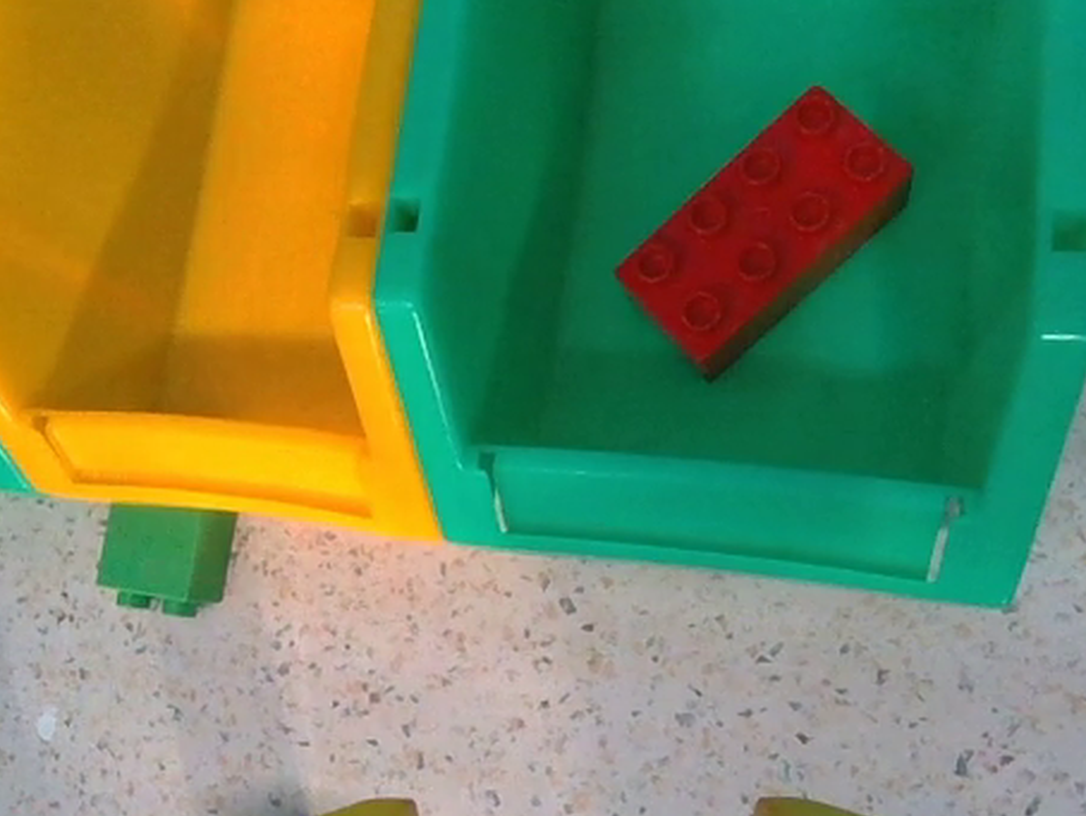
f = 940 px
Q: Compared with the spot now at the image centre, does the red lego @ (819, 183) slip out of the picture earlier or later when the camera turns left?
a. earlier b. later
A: a
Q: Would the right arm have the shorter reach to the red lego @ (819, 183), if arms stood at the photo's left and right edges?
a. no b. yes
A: b
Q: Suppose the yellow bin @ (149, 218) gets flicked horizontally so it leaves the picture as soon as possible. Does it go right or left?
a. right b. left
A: b
